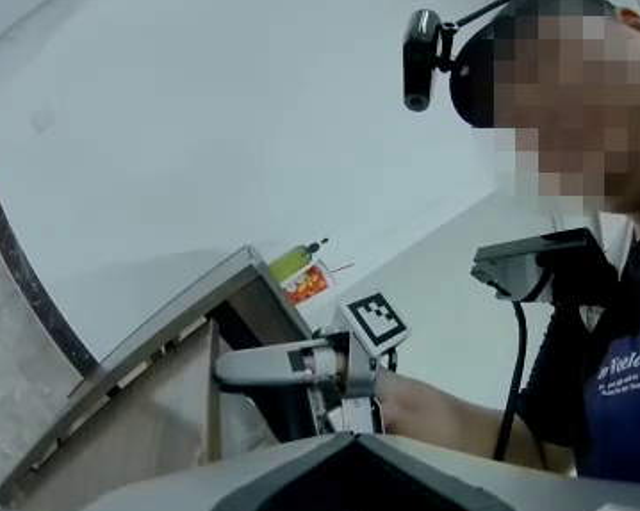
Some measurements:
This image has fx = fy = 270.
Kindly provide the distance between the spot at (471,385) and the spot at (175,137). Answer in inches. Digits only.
74.4
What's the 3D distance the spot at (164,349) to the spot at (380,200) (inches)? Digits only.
33.0
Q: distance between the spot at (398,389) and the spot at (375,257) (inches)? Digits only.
29.3
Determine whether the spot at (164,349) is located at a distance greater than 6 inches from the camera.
yep
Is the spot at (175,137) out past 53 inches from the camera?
nope
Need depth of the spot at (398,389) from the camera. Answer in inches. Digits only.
9.8
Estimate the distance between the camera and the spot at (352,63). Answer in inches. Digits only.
35.8
